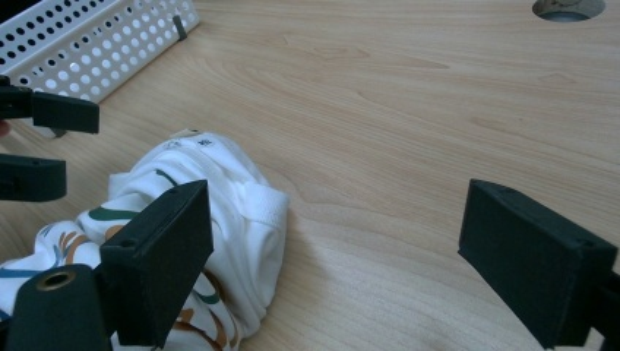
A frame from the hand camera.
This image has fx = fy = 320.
Next, the distance between pixel (284, 117) and the shirt at (221, 198). Answer in inches. Roughly is fine. -> I'd say 6 in.
Give me the range from the camera to the shirt at (221, 198). Answer in inches. Roughly is fine. -> The shirt at (221, 198) sits about 6 in away.
Estimate depth: pixel (405, 224). Answer in inches. Roughly is fine. -> Its depth is about 7 in.
Given 3 in, is pixel (590, 205) nearer the camera than that? (Y/N) -> N
In terms of distance to the camera, which is greater: pixel (284, 117) or pixel (380, 15)? -> I'd go with pixel (380, 15).
Compared with pixel (366, 144), is pixel (299, 316) farther from the camera? (Y/N) -> N
